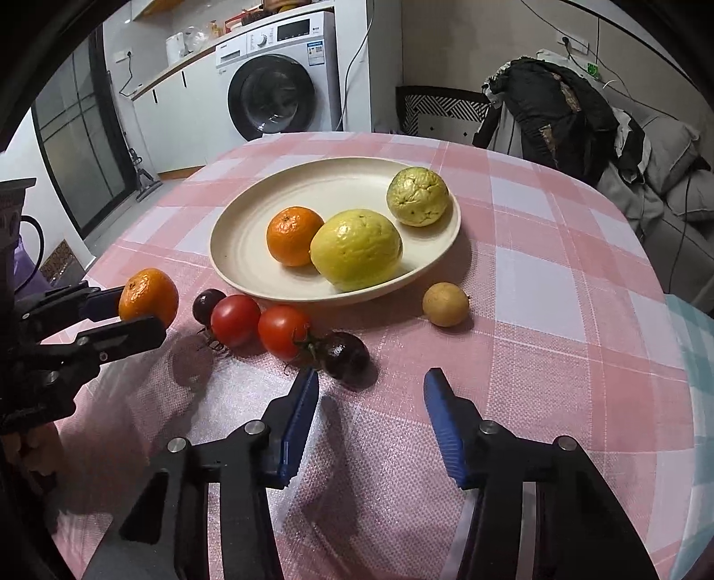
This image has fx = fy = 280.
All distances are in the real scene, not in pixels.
- d(the spot at [299, 243], the spot at [282, 336]): 6.5cm
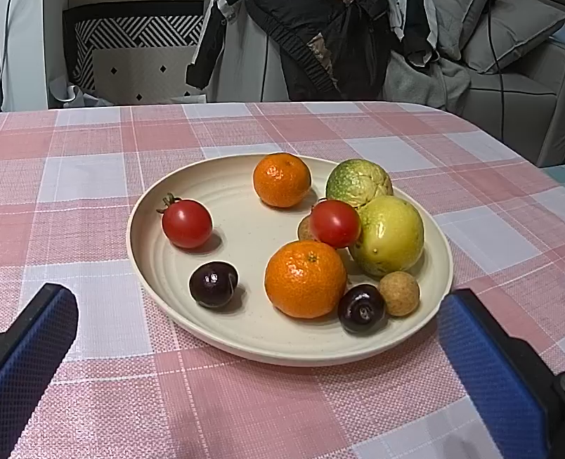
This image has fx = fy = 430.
- d(the spot at [360, 242], the spot at [230, 183]): 12.3cm
